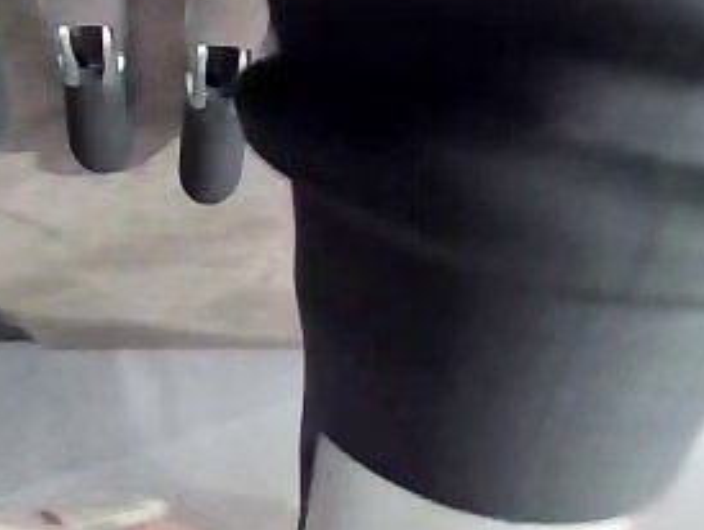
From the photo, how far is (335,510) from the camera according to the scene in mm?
72

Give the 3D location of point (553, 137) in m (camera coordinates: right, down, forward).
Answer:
(0.012, -0.008, 0.051)

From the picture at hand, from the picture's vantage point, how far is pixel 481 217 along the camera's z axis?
0.052m

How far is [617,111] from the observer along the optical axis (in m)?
0.050

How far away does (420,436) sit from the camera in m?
0.062

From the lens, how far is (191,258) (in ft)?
0.717

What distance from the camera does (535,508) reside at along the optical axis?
63 millimetres

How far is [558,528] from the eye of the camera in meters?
0.065

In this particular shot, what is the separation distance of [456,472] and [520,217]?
2.2 cm

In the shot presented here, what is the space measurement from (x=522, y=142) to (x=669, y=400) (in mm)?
24

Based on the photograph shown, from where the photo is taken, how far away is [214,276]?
0.754ft

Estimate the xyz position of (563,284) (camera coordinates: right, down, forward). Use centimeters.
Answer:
(1.4, 0.1, 5.4)

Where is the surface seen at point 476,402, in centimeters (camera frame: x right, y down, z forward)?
(0.9, 1.0, 5.9)

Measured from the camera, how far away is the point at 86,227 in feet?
0.665
